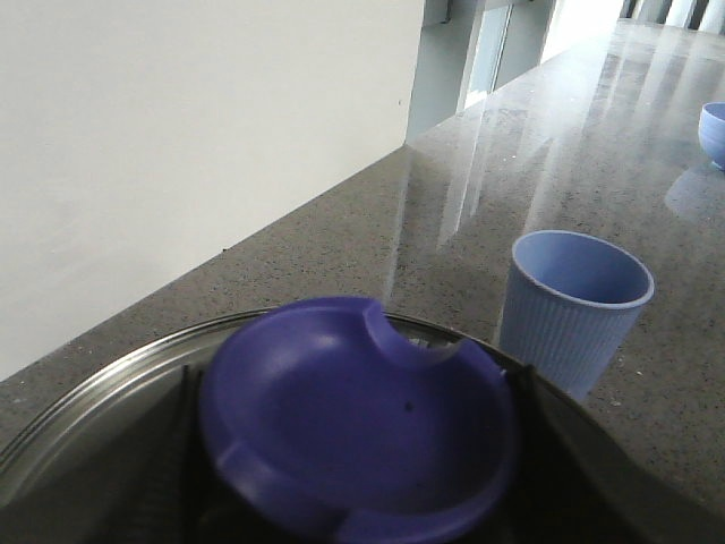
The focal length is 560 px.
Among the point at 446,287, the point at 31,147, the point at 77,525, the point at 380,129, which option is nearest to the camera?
the point at 77,525

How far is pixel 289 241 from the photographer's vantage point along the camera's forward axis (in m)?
0.514

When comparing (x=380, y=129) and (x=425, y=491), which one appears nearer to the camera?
(x=425, y=491)

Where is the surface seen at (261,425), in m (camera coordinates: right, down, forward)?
(-0.019, 0.032, 0.103)

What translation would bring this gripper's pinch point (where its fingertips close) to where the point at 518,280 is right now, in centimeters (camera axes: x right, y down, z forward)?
(9.4, -1.4, 22.1)

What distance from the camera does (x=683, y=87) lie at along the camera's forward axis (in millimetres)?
1224

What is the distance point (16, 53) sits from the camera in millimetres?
287

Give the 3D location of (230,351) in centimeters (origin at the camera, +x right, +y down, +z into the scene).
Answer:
(-2.6, 2.0, 11.1)

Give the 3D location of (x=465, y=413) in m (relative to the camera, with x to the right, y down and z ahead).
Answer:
(0.020, 0.032, 0.108)

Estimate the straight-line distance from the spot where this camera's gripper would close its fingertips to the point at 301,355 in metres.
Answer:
0.017

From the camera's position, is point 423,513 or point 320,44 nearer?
point 423,513

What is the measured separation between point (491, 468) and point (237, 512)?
1.72 inches

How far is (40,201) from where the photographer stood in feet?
1.071

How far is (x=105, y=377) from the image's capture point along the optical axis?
0.176 m

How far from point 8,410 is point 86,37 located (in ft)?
0.713

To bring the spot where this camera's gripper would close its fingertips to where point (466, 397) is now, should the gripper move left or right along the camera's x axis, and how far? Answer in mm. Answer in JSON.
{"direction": "right", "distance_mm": 21}

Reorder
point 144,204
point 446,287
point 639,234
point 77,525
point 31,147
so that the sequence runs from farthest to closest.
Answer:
point 639,234, point 446,287, point 144,204, point 31,147, point 77,525

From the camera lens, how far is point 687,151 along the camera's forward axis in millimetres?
858

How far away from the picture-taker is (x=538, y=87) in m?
1.099

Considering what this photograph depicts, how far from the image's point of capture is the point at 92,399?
0.567 feet

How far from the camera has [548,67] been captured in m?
1.260

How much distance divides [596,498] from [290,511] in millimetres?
44

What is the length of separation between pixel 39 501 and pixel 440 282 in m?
0.439

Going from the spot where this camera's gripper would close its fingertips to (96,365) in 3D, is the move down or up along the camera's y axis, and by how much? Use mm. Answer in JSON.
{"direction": "down", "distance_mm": 41}

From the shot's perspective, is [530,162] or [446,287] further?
[530,162]

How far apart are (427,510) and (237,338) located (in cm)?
4.9
